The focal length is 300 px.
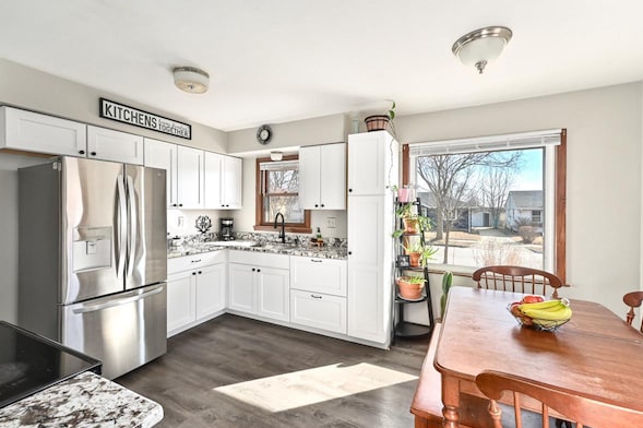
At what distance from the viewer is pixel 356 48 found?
77.9 inches

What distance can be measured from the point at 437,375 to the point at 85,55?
304 cm

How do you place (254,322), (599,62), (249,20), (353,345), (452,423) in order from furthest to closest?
(254,322) > (353,345) > (599,62) > (249,20) > (452,423)

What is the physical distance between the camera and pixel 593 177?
2620 mm

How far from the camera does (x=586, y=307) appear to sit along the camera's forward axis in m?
1.77

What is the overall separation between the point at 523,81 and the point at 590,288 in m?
1.92

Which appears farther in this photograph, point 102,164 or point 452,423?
point 102,164

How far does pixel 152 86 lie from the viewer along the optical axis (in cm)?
260

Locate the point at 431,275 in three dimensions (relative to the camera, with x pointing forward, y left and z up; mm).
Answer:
(3265, -1211, -673)

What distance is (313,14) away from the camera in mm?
1634

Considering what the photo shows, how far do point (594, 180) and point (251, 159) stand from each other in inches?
153

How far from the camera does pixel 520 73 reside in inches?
91.6

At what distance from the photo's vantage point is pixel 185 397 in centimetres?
215

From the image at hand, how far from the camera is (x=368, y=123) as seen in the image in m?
3.02

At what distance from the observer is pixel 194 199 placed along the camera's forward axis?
3.65m

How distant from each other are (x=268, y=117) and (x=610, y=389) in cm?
339

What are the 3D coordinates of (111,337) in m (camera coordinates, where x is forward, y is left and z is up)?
(2.34, 1.63, -0.96)

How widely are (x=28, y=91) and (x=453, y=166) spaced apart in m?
3.79

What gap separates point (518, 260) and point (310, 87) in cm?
262

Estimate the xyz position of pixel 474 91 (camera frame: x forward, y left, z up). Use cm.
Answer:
(267, -138, 111)

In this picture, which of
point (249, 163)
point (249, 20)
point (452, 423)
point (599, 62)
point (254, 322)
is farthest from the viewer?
point (249, 163)

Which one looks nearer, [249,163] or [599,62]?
[599,62]

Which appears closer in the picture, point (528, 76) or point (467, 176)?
point (528, 76)
